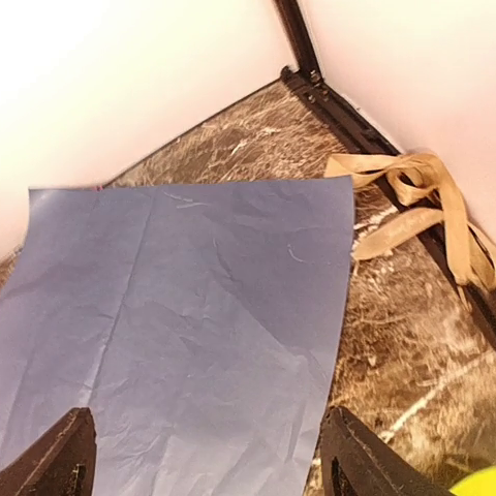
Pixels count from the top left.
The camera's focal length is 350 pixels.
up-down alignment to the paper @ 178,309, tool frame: Down 14 centimeters
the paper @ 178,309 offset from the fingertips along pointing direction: 26 centimeters
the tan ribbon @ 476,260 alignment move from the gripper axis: Right 27 centimeters; down 4 centimeters
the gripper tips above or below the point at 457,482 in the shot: Above
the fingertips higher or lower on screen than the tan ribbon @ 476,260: Lower
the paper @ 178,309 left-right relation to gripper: Left
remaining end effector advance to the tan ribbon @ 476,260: 19 centimeters
